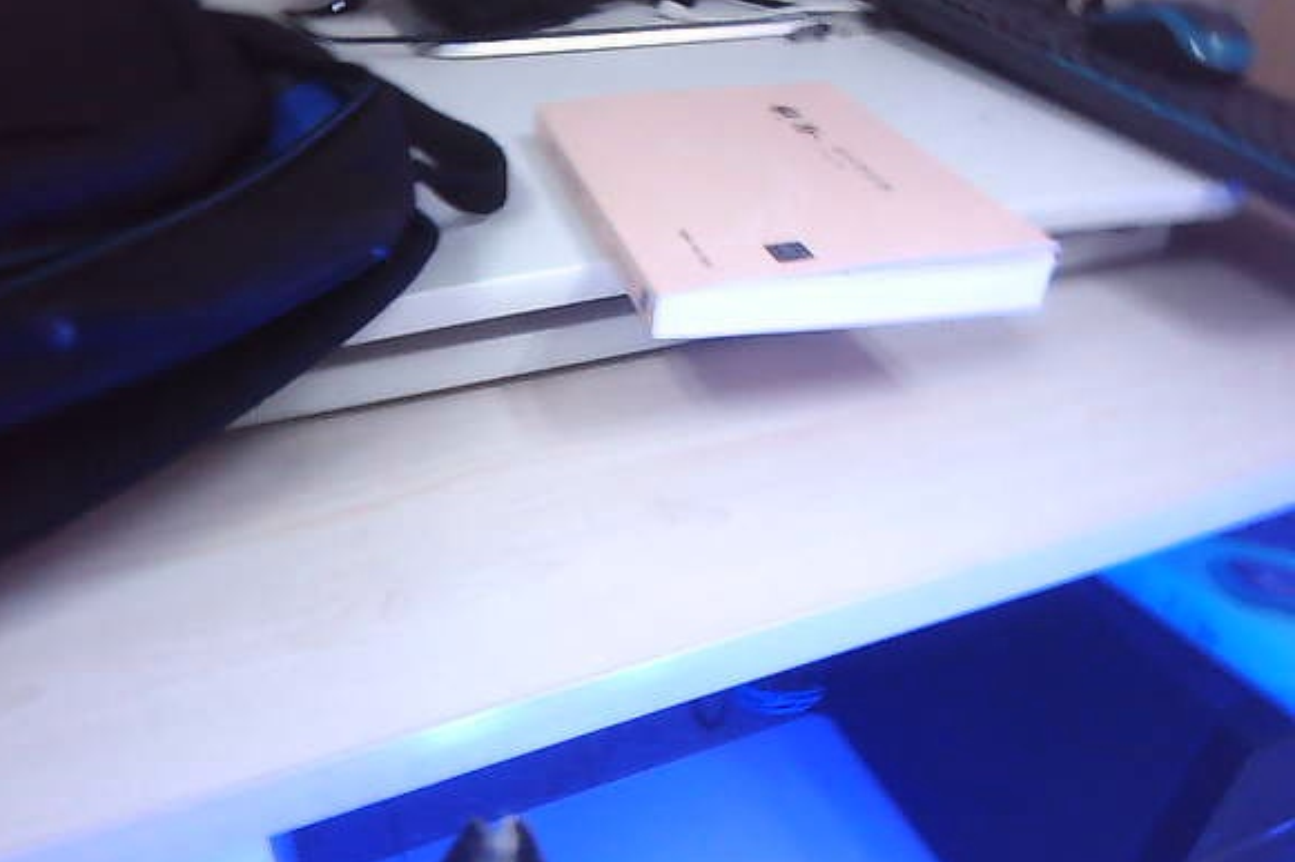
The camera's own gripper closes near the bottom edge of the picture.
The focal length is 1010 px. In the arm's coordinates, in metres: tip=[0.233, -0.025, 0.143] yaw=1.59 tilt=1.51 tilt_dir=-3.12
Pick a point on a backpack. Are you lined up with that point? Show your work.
Backpack: at (92, 174)
Where the gripper would land, going straight down: below the picture
Offset right in the picture ≈ -0.132 m
Offset up in the picture ≈ 0.213 m
Picture right, in the arm's axes = (cos(yaw), sin(yaw)) = (cos(1.59), sin(1.59)) = (-0.019, 1.000)
Picture up, in the arm's axes = (-sin(yaw), cos(yaw)) = (-1.000, -0.019)
Move = offset right × picture right + offset up × picture up = -0.132 × (-0.019, 1.000) + 0.213 × (-1.000, -0.019) = (-0.210, -0.136) m
Goal = tip + move = (0.233, -0.025) + (-0.210, -0.136) = (0.023, -0.161) m
Distance to move = √((-0.210)² + (-0.136)²) = 0.250 m
Lined up (within 0.02 m)? 0.250 ≥ 0.02, so no
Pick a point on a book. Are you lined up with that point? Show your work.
Book: at (785, 201)
Where the gripper would land, going straight down: below the picture
Offset right in the picture ≈ 0.080 m
Offset up in the picture ≈ 0.336 m
Picture right, in the arm's axes = (cos(yaw), sin(yaw)) = (cos(1.59), sin(1.59)) = (-0.019, 1.000)
Picture up, in the arm's axes = (-sin(yaw), cos(yaw)) = (-1.000, -0.019)
Move = offset right × picture right + offset up × picture up = 0.080 × (-0.019, 1.000) + 0.336 × (-1.000, -0.019) = (-0.338, 0.074) m
Goal = tip + move = (0.233, -0.025) + (-0.338, 0.074) = (-0.105, 0.049) m
Distance to move = √((-0.338)² + 0.074²) = 0.346 m
Lined up (within 0.02 m)? 0.346 ≥ 0.02, so no
